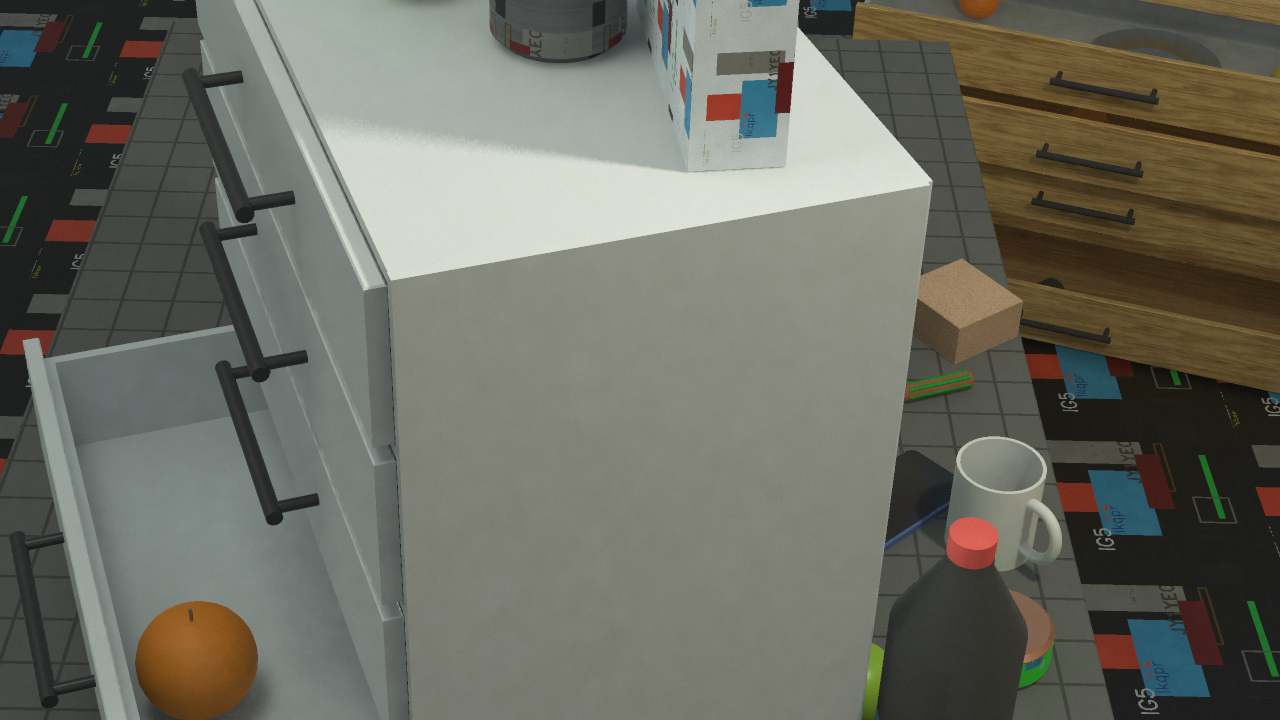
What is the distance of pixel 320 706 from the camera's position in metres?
1.419

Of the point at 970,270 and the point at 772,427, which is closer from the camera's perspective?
the point at 772,427

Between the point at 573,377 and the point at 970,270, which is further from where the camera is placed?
the point at 970,270

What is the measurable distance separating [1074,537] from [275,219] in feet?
6.724

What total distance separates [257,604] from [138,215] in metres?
0.732

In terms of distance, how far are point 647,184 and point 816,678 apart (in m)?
0.376

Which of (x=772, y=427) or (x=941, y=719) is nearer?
(x=772, y=427)

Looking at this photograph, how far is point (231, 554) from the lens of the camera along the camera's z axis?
1.537m

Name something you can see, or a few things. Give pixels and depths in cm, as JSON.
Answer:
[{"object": "box", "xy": [964, 312], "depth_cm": 194.8}, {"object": "screwdriver", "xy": [938, 385], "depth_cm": 190.5}]

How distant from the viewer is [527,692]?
1241 mm

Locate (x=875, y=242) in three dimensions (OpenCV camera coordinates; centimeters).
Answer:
(12.6, -6.3, 113.1)

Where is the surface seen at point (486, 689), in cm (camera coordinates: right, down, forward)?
(-8.9, 19.1, 122.7)

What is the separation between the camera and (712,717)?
131.2 centimetres

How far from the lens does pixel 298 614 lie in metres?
1.489

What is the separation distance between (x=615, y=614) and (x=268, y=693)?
12.54 inches

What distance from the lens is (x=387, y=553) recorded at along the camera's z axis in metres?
1.155

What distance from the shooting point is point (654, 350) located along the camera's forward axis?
44.14 inches

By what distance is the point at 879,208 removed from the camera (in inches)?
44.02
